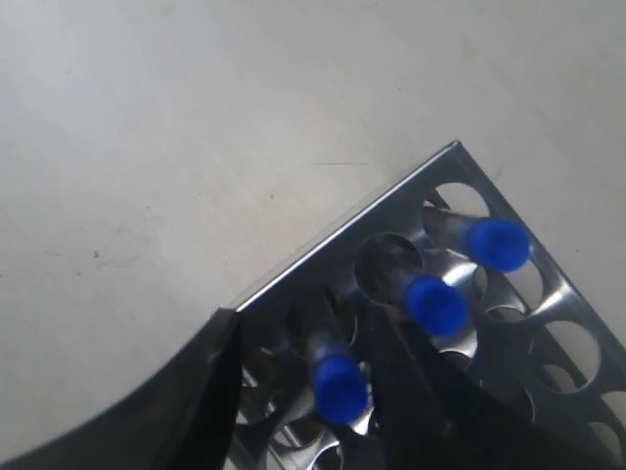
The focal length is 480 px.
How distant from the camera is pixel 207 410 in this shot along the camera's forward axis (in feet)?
0.27

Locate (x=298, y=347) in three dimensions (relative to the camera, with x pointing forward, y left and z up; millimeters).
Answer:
(135, 4, -37)

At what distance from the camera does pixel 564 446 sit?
66 mm

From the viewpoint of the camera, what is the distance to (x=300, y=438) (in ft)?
0.45

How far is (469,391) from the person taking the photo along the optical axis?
81 millimetres

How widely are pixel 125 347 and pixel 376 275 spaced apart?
126 millimetres

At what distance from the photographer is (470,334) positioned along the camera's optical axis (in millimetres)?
142

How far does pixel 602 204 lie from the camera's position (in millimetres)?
232

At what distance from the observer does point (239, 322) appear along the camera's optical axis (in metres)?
0.11

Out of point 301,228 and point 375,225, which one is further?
point 301,228

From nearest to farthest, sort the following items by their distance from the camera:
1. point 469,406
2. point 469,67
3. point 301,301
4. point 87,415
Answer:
point 469,406
point 301,301
point 87,415
point 469,67

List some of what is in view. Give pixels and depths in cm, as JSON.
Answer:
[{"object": "carried tube", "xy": [338, 386], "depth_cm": 9.9}]

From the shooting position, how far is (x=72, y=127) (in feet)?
0.71

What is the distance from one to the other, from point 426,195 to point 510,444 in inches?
3.36

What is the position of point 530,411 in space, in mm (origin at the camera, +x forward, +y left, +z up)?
(142, -64, -57)

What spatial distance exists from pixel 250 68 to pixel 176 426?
0.18 meters

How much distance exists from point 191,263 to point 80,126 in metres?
0.08

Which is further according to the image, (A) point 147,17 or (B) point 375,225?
(A) point 147,17
